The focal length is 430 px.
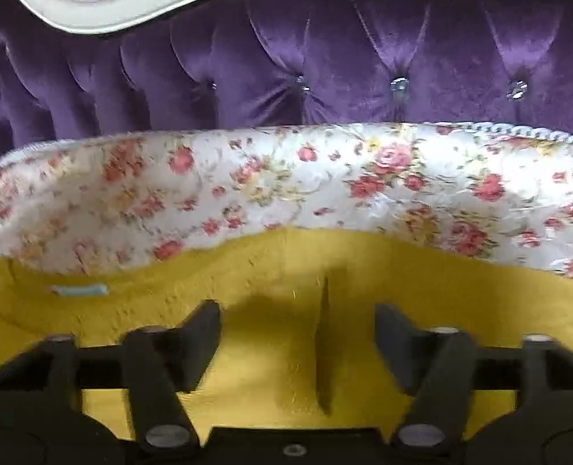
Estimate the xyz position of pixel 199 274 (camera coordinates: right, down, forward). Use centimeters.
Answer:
(-5.2, 2.5, 25.2)

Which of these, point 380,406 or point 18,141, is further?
point 18,141

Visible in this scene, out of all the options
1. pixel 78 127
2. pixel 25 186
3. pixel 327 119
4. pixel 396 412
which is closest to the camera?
pixel 396 412

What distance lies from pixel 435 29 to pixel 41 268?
34.9 cm

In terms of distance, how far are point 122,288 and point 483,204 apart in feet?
0.769

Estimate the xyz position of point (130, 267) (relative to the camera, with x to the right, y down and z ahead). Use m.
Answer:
(-0.107, 0.025, 0.281)

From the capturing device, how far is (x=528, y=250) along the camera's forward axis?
218mm

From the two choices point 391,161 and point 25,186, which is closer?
point 391,161

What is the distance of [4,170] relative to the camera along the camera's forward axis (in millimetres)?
479

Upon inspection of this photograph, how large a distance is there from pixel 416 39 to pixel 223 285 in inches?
8.67

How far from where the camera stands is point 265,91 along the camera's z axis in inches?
14.18

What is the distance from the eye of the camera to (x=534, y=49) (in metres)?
0.249

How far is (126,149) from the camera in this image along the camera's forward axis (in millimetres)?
374

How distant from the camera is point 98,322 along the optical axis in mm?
240

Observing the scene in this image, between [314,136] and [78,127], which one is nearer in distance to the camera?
[314,136]

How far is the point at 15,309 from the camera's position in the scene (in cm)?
26.1

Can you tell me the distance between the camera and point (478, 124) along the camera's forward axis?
0.282 m

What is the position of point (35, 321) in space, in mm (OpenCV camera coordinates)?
(-167, 61, 249)

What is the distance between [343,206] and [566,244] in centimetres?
14.1

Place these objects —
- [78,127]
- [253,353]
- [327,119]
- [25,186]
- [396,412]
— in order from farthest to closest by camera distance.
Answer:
[78,127] > [25,186] > [327,119] > [253,353] > [396,412]

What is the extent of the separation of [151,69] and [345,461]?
43.1 centimetres

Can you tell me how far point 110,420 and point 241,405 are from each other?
0.207ft

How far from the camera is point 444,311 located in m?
0.196
